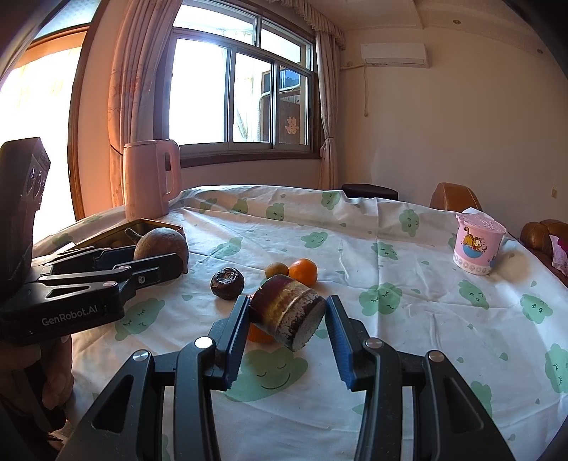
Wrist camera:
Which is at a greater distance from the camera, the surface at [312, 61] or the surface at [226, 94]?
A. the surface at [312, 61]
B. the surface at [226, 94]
A
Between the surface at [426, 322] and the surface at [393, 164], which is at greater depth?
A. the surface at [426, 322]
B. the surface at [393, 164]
B
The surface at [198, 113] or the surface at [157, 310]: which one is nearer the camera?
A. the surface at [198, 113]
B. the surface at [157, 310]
B
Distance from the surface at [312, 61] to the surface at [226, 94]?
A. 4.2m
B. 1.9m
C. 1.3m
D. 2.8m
C
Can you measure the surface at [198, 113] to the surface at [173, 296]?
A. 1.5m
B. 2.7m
A
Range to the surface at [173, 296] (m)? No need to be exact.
0.2m
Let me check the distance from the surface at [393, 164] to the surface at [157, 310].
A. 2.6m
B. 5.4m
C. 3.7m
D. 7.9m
A
